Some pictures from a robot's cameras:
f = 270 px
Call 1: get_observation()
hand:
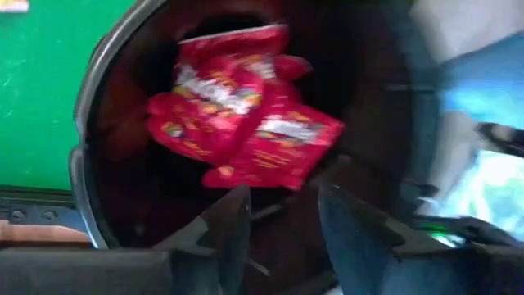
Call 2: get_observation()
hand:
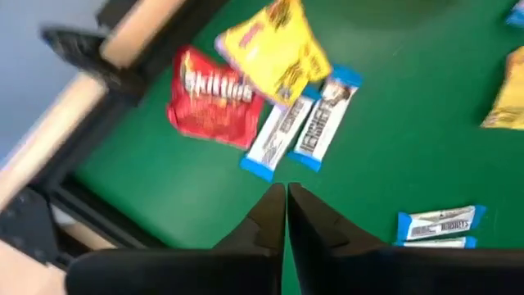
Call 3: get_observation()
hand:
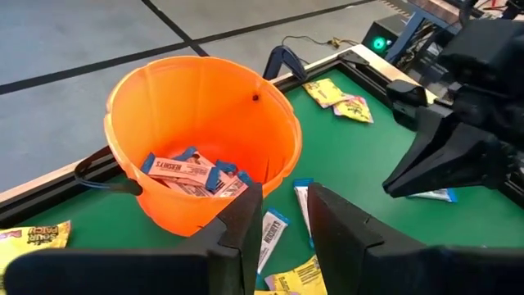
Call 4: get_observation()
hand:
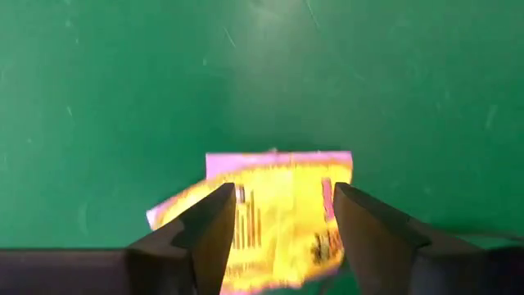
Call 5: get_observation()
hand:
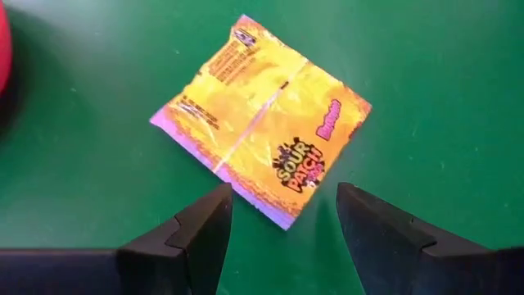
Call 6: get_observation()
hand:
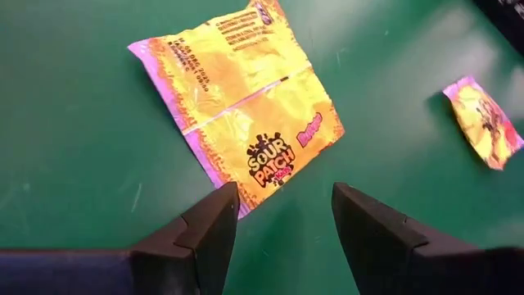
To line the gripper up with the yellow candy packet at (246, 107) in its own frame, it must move 3.3 centimeters up.
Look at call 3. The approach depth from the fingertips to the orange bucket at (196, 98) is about 23.0 centimeters.
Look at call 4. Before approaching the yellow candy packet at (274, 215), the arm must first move 0.4 centimeters to the left and 2.5 centimeters down.
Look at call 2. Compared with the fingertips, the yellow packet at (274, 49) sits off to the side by 0.2 centimeters to the left.
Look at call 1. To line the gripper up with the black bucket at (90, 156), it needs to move 7.4 centimeters to the left.
